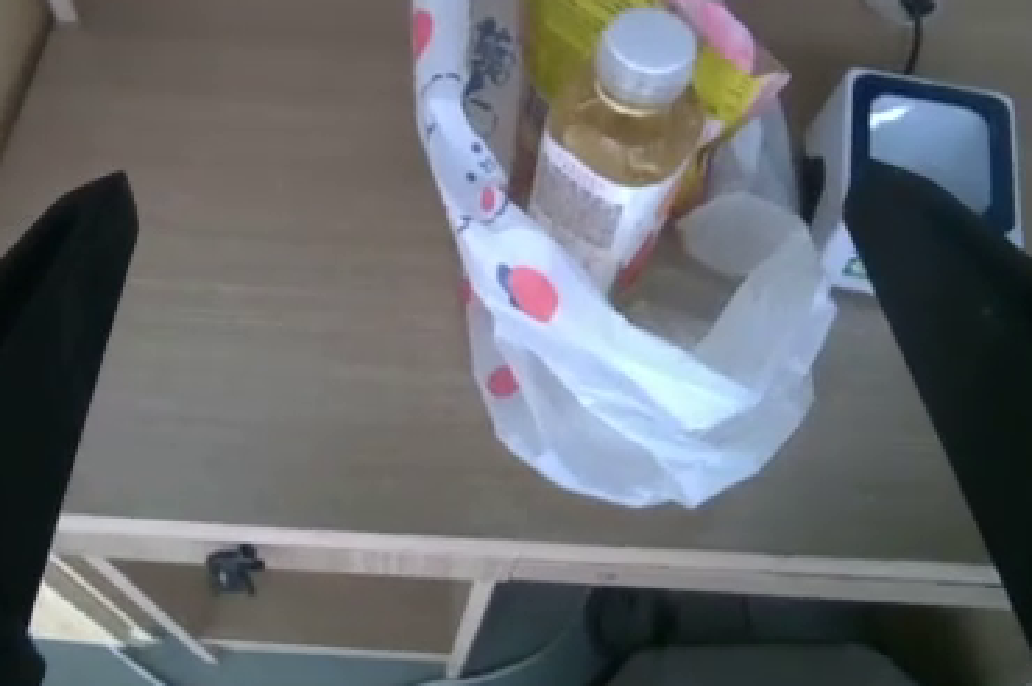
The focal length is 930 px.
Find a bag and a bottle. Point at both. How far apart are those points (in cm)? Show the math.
Bag: at (645, 411), depth: about 39.6 cm
Bottle: at (628, 121), depth: about 39.8 cm
Gap in the image plane: about 12.4 cm
Depth gap = 39.8 - 39.6 = 0.2 cm
Total distance = sqrt(gap in the image plane^2 + depth gap^2) = sqrt(12.4^2 + 0.2^2) = 12.4 cm
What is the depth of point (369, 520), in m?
0.440
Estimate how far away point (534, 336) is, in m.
0.411
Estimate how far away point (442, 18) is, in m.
0.418
